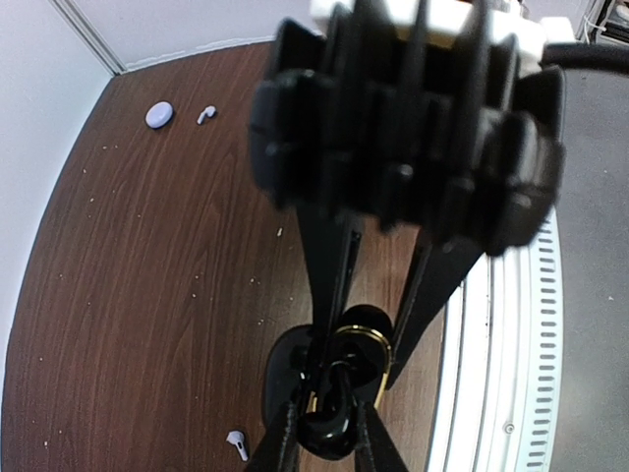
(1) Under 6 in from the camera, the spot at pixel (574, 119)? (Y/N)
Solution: N.
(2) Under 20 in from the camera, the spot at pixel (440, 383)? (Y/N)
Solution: Y.
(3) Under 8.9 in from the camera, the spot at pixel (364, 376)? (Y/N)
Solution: Y.
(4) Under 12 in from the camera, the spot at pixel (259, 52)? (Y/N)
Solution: N.
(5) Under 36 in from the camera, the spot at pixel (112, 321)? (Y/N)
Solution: Y.
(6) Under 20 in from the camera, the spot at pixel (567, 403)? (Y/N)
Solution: Y.
